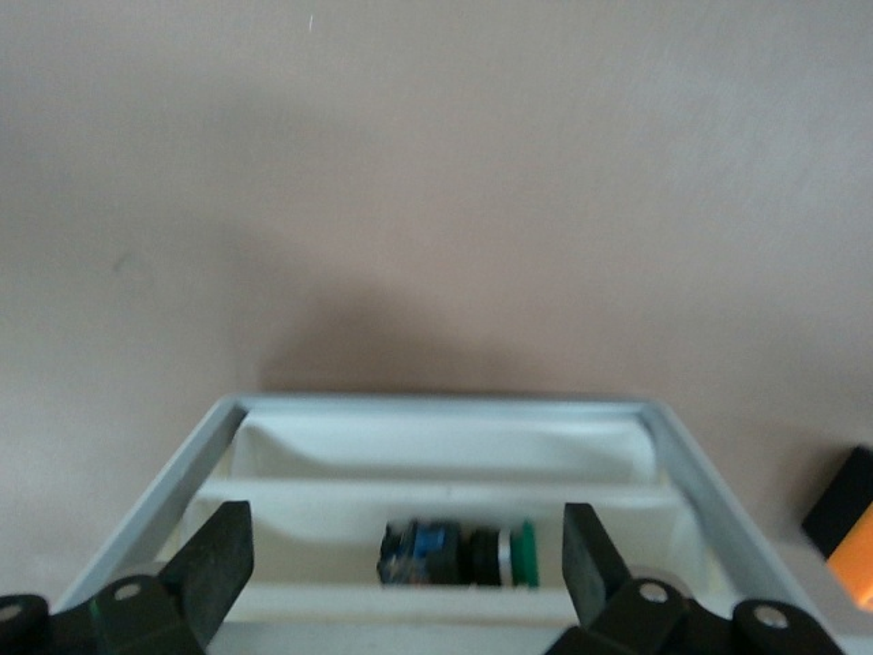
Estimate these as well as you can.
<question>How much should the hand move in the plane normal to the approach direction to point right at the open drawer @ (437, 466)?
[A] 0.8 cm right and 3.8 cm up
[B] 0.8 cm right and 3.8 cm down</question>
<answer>[B] 0.8 cm right and 3.8 cm down</answer>
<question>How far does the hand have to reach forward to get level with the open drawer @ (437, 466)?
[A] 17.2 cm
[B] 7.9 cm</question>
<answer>[A] 17.2 cm</answer>
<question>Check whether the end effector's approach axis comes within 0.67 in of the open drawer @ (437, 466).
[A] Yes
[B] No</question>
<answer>[B] No</answer>
